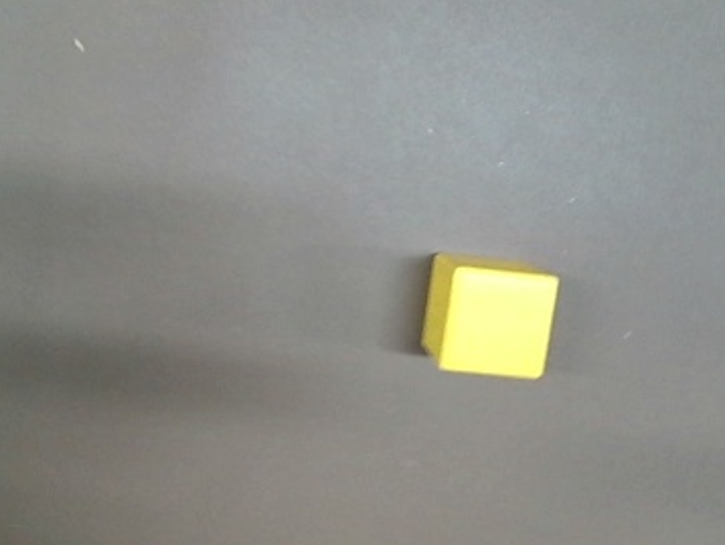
Question: What distance is the spot at pixel 521,385 from the camera at? No need to be exact. Reply in plain English.
Answer: Depth: 42 cm.

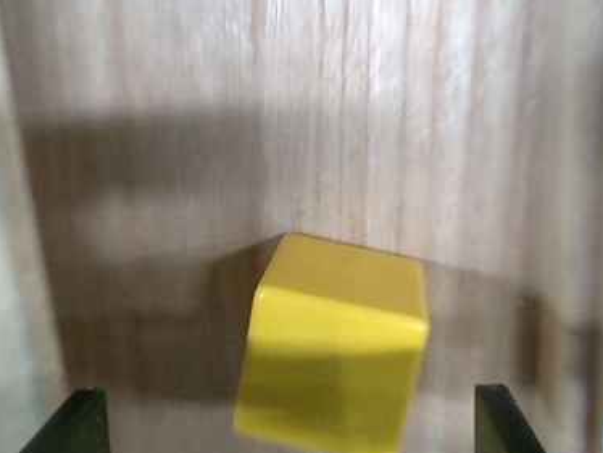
Question: What distance is the spot at pixel 360,184 from the camera at? No need to be exact. Reply in plain English.
Answer: Depth: 20 cm.

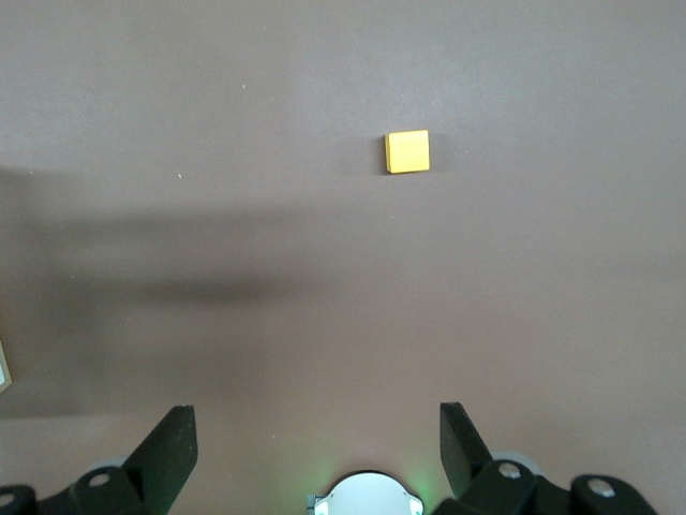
Question: What distance is the spot at pixel 652,103 from the camera at? No need to be exact. Reply in plain English.
Answer: Depth: 56 cm.

